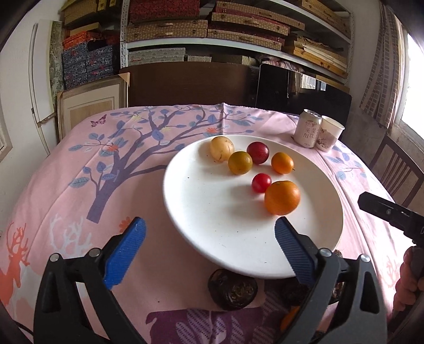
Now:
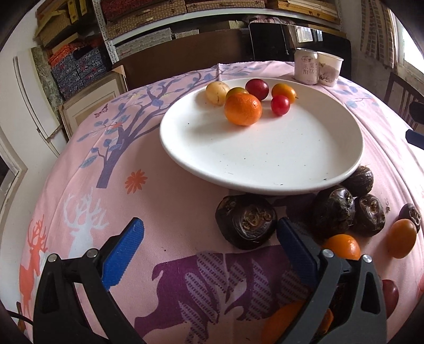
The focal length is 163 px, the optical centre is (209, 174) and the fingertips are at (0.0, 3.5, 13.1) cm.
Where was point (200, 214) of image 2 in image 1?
[192, 278]
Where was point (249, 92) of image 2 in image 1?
[251, 156]
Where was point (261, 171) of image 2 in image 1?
[250, 246]
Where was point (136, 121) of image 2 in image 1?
[133, 152]
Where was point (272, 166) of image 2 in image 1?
[260, 243]
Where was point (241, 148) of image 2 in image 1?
[235, 219]
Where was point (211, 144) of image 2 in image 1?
[209, 209]
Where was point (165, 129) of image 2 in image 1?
[168, 181]
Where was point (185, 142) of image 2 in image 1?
[184, 201]
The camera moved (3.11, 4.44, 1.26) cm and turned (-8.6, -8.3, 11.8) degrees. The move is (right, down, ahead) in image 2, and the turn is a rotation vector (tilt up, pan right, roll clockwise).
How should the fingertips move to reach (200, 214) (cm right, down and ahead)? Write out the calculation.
Match in image 1: (192, 278)
Lens distortion: large, but it has little effect on this depth
With the camera's turn undone = (192, 278) rotated by (8.6, 8.3, -11.8) degrees = (234, 246)
Shift in x = 234 - 200 = 34 px
Pixels from centre = 234 - 209 = 25 px
Depth = (focal length * move right - pixels from centre * move ahead) / shift = (163 * 3.11 - 25 * 1.26) / 34 = (506.93 - 31.5) / 34 = 475.43 / 34 = 14.0 cm
Right of the camera ~ -0.9 cm
Down from the camera ~ 3.6 cm
Offset = (right, down, depth) - fingertips = (-0.9, 3.6, 14.0) - (0.0, 3.5, 13.1) = (-0.9, 0.1, 0.9) cm
If I closed now, would that point be between the fingertips? maybe
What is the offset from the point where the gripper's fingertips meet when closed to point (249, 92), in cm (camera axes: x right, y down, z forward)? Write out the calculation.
Match in image 1: (251, 156)
Lens distortion: too large to triangulate
Depth by eye ~ 23.5 cm
Right of the camera ~ 6.5 cm
Down from the camera ~ -13.3 cm
Offset = (right, down, depth) - fingertips = (6.5, -13.3, 23.5) - (0.0, 3.5, 13.1) = (6.5, -16.8, 10.4) cm
If I closed now, would that point be between the fingertips? no
